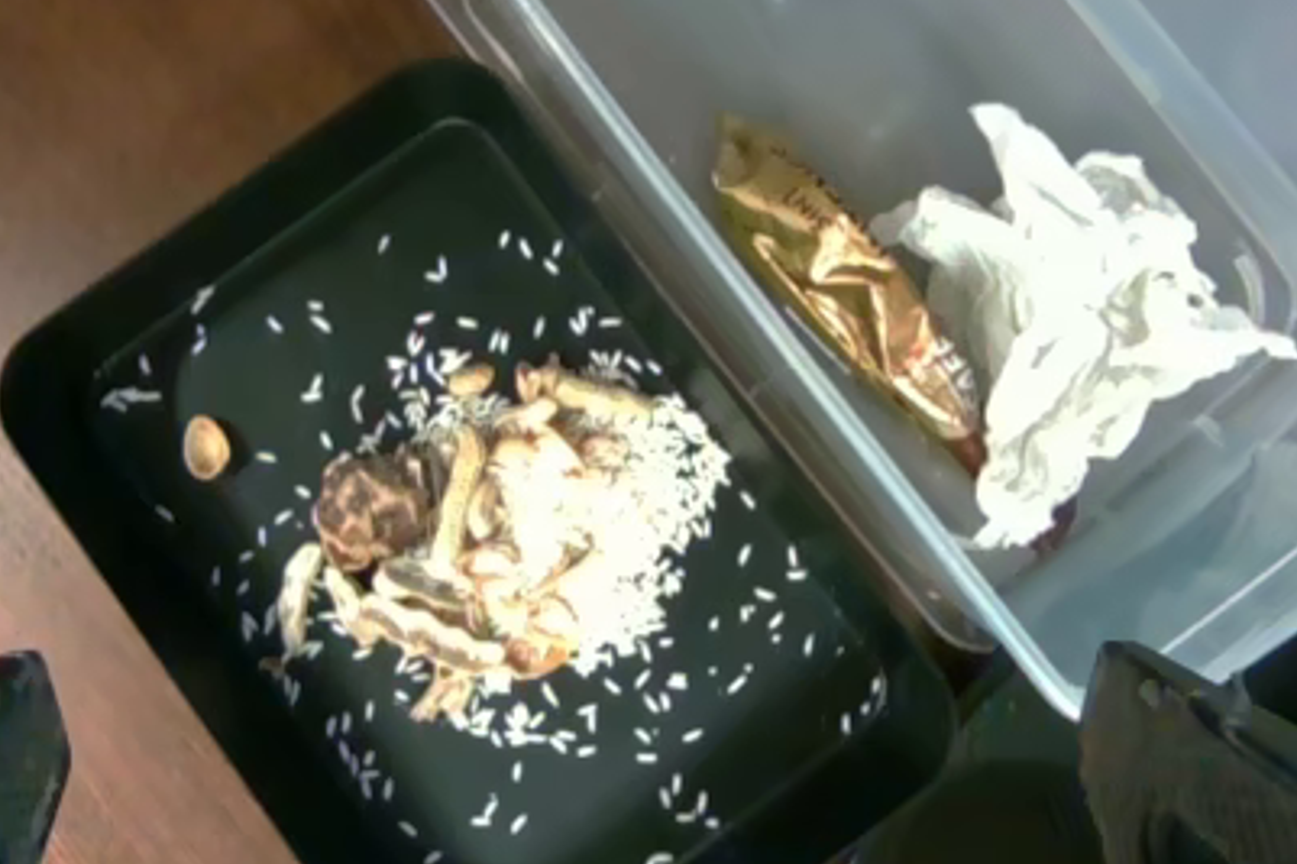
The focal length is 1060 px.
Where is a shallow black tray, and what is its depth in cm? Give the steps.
Pixel: (425, 173)
Edges: (221, 741), (726, 385)
Size in pixels = √((726 − 221)² + (741 − 385)²) = 618 px
True size ≈ 19.9 cm
Depth = focal length × true size ÷ size in pixels = 1060 × 19.9 ÷ 618 = 34.1 cm
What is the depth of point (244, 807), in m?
0.349
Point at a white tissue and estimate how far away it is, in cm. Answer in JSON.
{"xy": [1078, 309], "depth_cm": 31.3}
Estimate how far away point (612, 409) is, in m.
0.351
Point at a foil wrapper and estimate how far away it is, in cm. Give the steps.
Pixel: (813, 254)
Edges: (718, 157), (979, 418)
Size in pixels = √((979 − 718)² + (418 − 157)²) = 369 px
True size ≈ 11.4 cm
Depth = focal length × true size ÷ size in pixels = 1060 × 11.4 ÷ 369 = 32.7 cm
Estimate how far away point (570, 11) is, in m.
0.366
